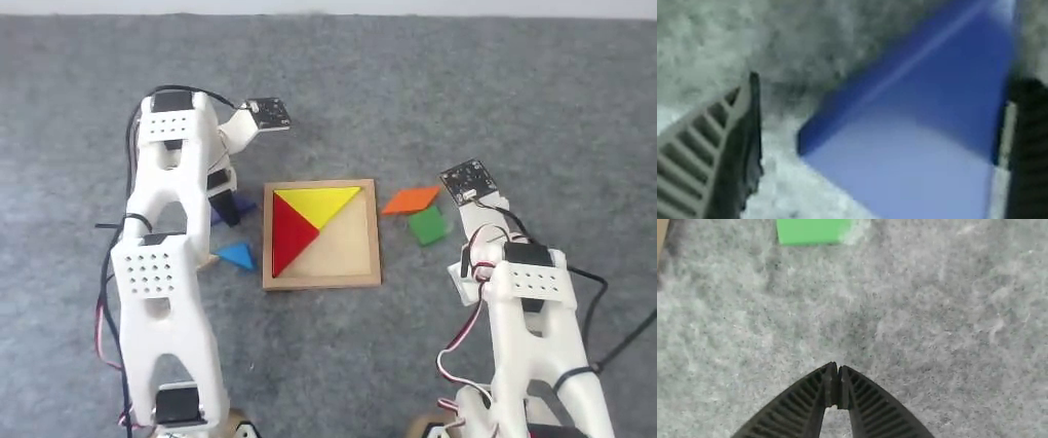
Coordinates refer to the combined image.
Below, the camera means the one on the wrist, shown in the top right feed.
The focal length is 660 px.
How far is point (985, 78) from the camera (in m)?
0.11
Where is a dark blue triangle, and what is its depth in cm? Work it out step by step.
Pixel: (927, 130)
Endpoints: (832, 96), (1000, 122)
Apparent size = sqrt((1000 - 832)**2 + (122 - 96)**2) = 170 px
Actual size ~ 2.9 cm
Distance from the camera = focal length * actual size / apparent size = 660 * 2.9 / 170 = 11.3 cm
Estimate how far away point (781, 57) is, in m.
0.11
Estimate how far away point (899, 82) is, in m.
0.11
